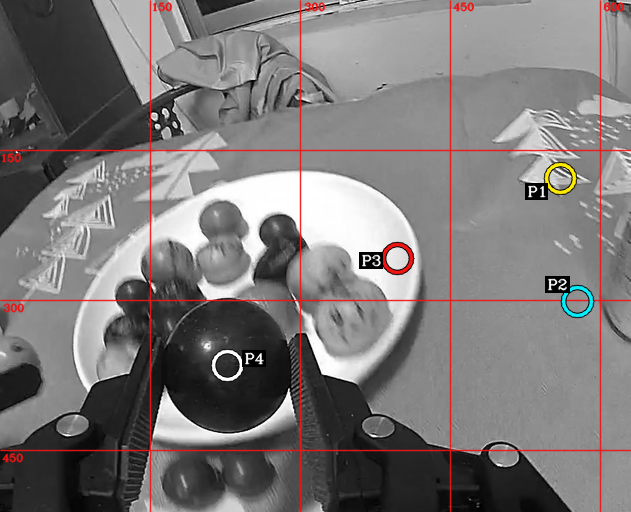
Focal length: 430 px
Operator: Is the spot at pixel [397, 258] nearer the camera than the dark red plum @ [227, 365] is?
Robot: No.
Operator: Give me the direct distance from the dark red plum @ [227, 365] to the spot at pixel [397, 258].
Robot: ~0.197 m.
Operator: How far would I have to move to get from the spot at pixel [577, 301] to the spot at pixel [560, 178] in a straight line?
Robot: ~0.137 m.
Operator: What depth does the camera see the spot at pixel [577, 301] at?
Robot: ~0.253 m.
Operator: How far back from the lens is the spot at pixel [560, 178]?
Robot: ~0.338 m.
